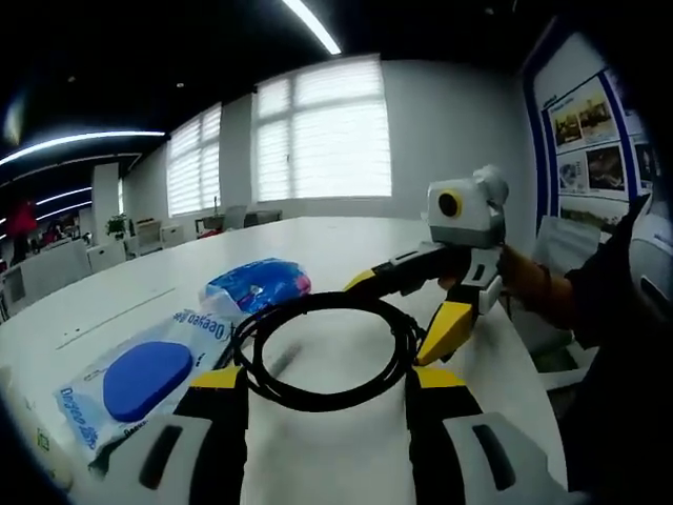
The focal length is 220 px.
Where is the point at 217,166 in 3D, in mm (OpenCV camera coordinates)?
(-1689, -1455, 2670)

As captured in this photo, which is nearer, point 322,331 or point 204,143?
point 322,331

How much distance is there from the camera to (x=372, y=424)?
0.127m

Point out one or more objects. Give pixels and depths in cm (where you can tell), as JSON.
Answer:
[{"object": "white table", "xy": [347, 237]}, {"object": "coiled black cable", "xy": [321, 352]}, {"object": "blue lid", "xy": [137, 379]}, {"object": "blue tissue pack", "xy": [258, 284], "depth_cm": 28.2}]

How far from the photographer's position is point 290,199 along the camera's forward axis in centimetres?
240.4

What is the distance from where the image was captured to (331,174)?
2.190 m

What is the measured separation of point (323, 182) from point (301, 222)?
965 mm

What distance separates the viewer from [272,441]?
0.112 m

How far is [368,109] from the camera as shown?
6.051 feet

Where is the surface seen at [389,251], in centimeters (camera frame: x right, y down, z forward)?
(15.5, -4.2, 60.4)

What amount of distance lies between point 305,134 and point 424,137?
4.204 feet

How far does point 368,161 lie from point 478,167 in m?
1.094

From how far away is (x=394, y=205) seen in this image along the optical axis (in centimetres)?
201.3

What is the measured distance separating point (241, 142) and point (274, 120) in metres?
0.555

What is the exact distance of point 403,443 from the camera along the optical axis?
107 mm

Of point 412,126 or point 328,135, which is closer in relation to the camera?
point 412,126

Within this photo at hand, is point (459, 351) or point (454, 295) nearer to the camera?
point (454, 295)

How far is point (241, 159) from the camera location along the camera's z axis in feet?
8.122
